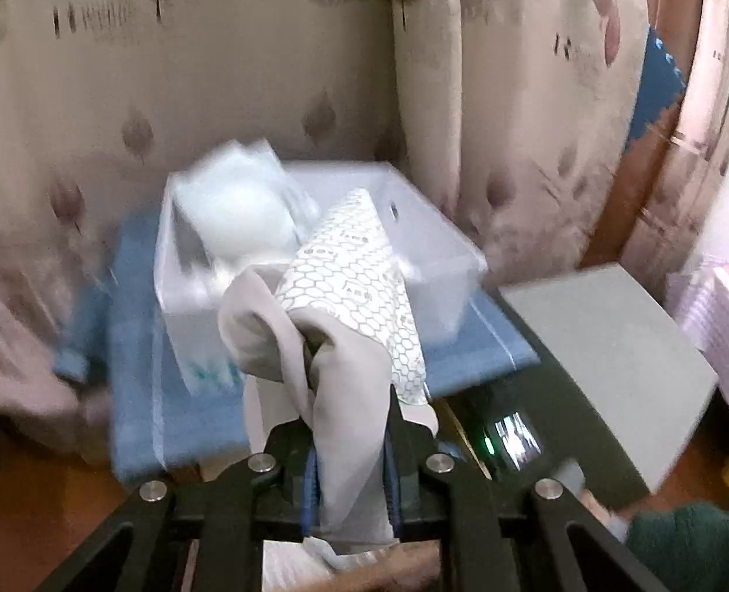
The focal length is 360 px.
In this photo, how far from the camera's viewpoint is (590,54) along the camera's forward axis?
427 mm

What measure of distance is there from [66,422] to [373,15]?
32.96 inches

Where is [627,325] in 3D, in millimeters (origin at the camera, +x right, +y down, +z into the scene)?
(497, 56, 539)

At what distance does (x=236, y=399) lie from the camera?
0.292m

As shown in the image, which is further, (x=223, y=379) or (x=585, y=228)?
(x=585, y=228)

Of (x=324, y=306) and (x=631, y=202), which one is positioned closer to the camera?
(x=324, y=306)

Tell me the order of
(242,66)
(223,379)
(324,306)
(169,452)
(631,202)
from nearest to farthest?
(324,306) → (169,452) → (223,379) → (242,66) → (631,202)

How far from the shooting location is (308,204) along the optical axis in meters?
0.404

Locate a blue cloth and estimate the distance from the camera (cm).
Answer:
[192,420], 26.6 cm

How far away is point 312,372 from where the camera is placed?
9.0cm

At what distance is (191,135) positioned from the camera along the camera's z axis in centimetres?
45.6

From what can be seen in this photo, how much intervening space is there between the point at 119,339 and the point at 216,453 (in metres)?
0.170

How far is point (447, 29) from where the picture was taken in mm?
314

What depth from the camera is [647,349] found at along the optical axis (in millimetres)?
500

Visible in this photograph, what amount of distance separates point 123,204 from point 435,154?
1.622 ft

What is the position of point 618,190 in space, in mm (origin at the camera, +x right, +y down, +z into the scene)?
(1110, -455, 1215)

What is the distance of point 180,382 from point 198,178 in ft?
0.705

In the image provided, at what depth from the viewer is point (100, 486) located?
20.83 inches

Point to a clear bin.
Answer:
(437, 251)
